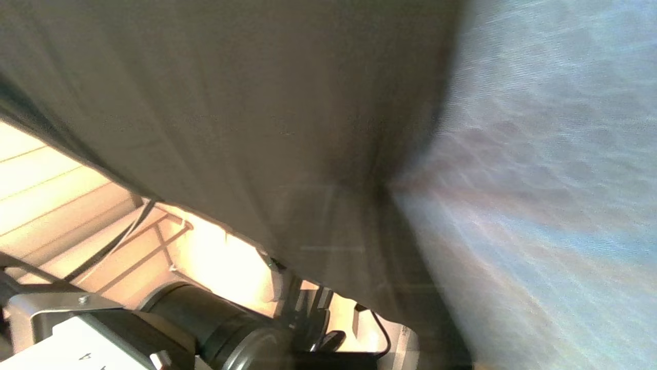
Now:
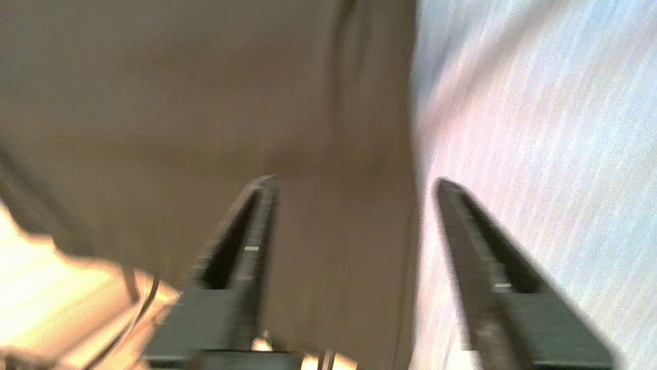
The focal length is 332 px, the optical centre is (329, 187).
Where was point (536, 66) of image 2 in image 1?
out of view
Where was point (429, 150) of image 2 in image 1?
out of view
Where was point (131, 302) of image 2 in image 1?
[136, 206]
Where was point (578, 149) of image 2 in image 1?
out of view
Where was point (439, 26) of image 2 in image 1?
out of view
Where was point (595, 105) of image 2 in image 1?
out of view
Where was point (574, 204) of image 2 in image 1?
out of view
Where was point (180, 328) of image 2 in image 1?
on the gripper
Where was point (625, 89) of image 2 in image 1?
out of view
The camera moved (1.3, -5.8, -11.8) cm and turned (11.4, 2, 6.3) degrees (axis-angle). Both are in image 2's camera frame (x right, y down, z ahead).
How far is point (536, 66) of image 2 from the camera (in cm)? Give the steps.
Match in image 1: out of view, so can't triangulate
Depth by eye ≈ 14.9 cm
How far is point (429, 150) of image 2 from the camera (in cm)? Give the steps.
Match in image 1: out of view, so can't triangulate
Depth by eye ≈ 18.2 cm
